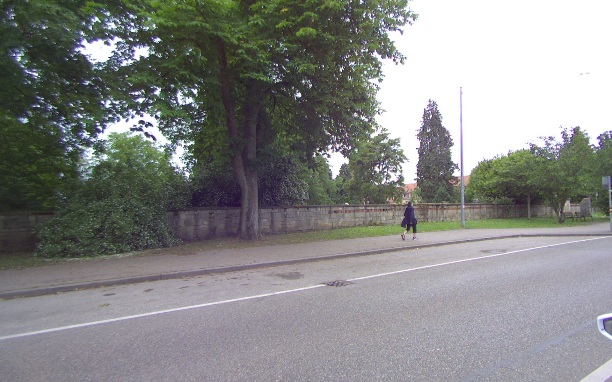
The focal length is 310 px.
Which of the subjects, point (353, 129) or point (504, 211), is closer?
point (353, 129)

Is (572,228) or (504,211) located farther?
(504,211)

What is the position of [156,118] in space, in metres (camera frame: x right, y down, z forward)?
(-6.05, -2.84, 12.46)

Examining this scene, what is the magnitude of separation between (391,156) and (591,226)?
37765 mm

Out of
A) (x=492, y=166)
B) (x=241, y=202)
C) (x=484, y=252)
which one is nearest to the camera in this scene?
(x=484, y=252)

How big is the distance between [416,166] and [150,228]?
53231mm

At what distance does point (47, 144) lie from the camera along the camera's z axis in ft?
43.2

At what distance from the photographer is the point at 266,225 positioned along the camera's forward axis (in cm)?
1527

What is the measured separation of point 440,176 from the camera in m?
54.9

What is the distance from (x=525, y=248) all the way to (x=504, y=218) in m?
15.8

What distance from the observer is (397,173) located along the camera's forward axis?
58393 millimetres

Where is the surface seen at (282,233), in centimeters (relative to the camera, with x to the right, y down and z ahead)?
(-117, 171, 1405)

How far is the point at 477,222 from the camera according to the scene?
785 inches

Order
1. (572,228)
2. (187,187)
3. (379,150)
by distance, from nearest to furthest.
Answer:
1. (187,187)
2. (572,228)
3. (379,150)

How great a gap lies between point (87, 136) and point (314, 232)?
11636 mm

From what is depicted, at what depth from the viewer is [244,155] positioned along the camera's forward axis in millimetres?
13088

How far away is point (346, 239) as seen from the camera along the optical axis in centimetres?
1240

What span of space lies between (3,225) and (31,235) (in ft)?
2.69

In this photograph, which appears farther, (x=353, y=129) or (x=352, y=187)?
(x=352, y=187)

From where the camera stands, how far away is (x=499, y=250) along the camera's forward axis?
10091 mm

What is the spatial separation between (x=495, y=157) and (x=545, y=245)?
24.7 meters

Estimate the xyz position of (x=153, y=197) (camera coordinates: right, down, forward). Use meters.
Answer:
(-5.68, 0.16, 11.54)

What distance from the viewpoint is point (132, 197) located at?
33.1ft
